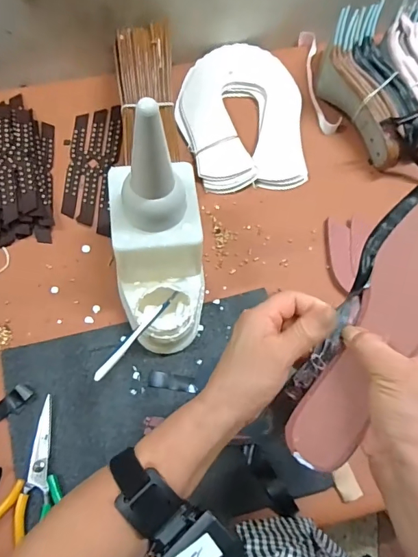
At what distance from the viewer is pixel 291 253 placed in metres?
0.598

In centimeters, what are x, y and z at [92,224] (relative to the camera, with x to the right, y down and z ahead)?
(-15.9, -7.2, 59.1)

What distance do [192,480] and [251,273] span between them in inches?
12.71

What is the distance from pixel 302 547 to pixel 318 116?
580 mm

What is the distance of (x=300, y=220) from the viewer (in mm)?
616

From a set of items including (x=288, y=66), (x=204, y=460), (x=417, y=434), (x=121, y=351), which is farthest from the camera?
(x=288, y=66)

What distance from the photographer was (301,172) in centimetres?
63.6

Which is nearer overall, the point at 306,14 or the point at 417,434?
the point at 417,434

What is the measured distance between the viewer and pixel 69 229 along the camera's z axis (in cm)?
58.6

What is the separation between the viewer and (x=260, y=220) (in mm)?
613

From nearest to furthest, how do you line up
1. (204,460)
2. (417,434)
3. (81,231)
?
(417,434)
(204,460)
(81,231)

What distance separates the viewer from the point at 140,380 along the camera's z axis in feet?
1.652

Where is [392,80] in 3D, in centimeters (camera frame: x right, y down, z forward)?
(25.6, -27.4, 63.6)

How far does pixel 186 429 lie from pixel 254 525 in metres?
0.183

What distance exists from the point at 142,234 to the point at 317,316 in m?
0.229

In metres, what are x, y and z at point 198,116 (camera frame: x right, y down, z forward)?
(-0.017, -0.236, 0.655)

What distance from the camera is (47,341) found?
20.18 inches

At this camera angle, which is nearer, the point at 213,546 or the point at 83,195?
the point at 213,546

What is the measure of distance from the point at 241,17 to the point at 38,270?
48.3 cm

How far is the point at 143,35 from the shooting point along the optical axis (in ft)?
2.037

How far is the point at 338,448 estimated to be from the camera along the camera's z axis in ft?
1.048

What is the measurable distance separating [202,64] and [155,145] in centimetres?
37.5
